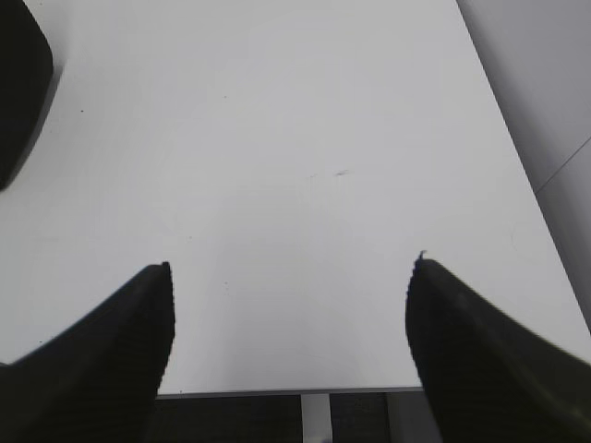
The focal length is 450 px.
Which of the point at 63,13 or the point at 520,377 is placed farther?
the point at 63,13

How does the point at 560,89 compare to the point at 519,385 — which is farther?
the point at 560,89

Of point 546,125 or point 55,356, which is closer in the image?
point 55,356

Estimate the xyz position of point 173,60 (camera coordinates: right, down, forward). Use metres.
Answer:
(-0.129, -0.150, 0.474)

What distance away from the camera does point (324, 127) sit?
444 mm

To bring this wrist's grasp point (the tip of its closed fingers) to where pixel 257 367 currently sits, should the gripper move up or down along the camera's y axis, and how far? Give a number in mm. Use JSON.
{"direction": "down", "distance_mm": 89}

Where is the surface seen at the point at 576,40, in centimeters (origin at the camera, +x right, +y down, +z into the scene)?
(25.2, -14.9, 41.2)

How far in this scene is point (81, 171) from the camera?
0.391 metres

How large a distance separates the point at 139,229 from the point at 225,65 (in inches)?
8.10

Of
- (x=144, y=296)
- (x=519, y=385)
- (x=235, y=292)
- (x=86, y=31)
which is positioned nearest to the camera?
(x=519, y=385)

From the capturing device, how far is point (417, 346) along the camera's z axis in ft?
0.376

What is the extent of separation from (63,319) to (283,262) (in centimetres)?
16.4

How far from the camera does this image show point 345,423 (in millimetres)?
1012

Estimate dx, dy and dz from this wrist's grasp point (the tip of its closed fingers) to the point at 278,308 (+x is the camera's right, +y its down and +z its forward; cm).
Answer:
(-1.3, 5.3, 22.1)

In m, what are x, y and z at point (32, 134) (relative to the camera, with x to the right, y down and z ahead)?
(-0.235, -0.063, 0.405)

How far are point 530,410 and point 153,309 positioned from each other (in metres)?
0.076

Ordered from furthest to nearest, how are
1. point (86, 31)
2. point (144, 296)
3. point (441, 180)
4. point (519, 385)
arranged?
point (86, 31)
point (441, 180)
point (144, 296)
point (519, 385)

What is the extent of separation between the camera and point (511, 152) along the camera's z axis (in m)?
0.450

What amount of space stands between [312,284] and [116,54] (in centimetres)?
31.5

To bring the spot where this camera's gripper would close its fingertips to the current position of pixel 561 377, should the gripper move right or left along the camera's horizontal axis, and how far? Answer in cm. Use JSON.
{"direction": "right", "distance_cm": 4.1}

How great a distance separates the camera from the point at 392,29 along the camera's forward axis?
1.763ft

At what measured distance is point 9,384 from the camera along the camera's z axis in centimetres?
6.8

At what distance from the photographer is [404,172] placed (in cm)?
42.4

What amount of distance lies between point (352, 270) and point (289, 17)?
324mm

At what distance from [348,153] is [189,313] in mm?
204

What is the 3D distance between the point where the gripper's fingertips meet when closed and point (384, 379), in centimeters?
23.3

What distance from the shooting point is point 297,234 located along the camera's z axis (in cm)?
37.7
